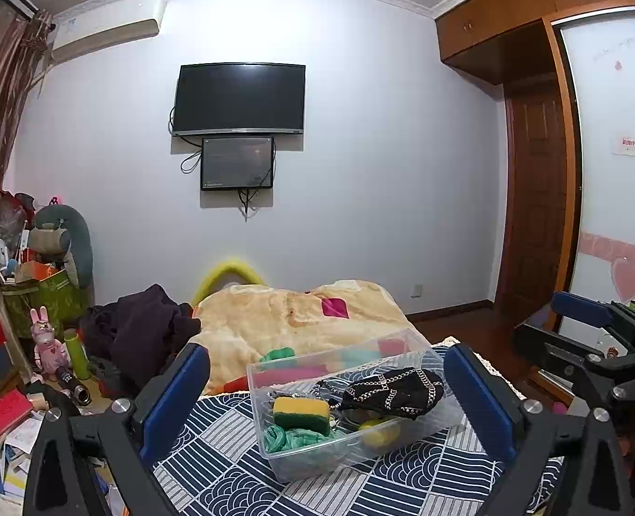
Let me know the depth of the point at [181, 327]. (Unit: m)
about 0.72 metres
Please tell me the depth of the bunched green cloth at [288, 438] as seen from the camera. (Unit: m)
about 0.26 metres
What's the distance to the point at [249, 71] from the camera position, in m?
about 1.32 metres
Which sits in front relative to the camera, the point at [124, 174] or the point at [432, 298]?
the point at [124, 174]
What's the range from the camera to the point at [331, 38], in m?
about 1.44 metres
